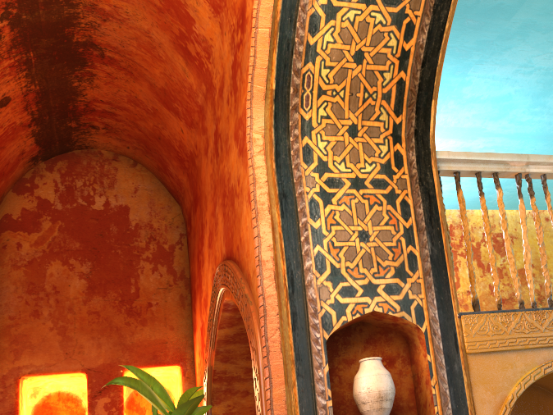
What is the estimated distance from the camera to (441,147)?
7.65 metres

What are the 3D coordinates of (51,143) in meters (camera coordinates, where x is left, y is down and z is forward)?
(2.47, -0.68, 8.44)

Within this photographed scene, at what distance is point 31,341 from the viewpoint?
7890mm

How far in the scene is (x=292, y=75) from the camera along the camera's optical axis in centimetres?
435

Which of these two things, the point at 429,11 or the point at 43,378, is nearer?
the point at 429,11

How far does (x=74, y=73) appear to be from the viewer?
24.4ft

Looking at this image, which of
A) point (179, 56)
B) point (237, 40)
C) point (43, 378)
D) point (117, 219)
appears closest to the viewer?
point (237, 40)

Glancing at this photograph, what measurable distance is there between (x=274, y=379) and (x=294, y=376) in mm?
114

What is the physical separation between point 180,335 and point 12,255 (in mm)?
1983

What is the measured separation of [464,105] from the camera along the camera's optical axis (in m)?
6.83

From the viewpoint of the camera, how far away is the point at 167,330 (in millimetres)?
8206

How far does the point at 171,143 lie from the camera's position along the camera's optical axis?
7.85 metres

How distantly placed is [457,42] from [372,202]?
220 centimetres

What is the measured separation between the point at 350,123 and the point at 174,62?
8.77 feet

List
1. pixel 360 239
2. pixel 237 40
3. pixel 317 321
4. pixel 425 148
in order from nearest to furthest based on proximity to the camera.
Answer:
pixel 317 321 < pixel 360 239 < pixel 425 148 < pixel 237 40

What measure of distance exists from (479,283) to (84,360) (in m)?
5.04

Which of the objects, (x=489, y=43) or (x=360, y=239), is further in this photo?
(x=489, y=43)

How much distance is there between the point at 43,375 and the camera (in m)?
7.79

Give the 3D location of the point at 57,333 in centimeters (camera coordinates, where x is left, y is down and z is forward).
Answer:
(232, 139, 797)

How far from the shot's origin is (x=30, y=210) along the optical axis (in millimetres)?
8451

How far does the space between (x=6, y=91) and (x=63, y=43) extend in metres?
0.69

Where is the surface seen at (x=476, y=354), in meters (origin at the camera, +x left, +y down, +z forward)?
(-1.23, 0.90, 4.11)
